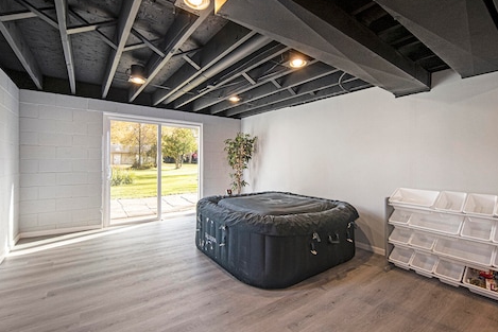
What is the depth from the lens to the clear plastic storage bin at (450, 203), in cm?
269.4
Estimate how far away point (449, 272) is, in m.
2.539
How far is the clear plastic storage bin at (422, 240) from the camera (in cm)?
273.1
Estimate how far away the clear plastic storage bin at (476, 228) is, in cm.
244.9
